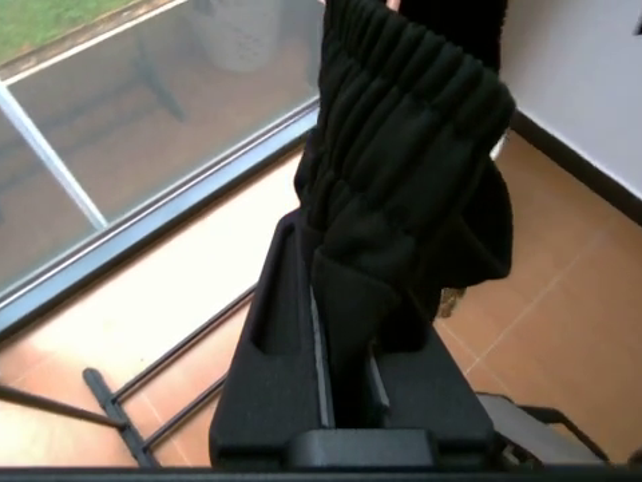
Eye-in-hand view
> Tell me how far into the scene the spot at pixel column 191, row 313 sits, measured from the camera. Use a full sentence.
The z-distance from the camera to the spot at pixel column 191, row 313 is 1.30 m.
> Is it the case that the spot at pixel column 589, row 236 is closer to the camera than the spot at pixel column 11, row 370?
no
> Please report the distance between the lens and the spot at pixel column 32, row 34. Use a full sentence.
The spot at pixel column 32, row 34 is at a depth of 0.80 m.
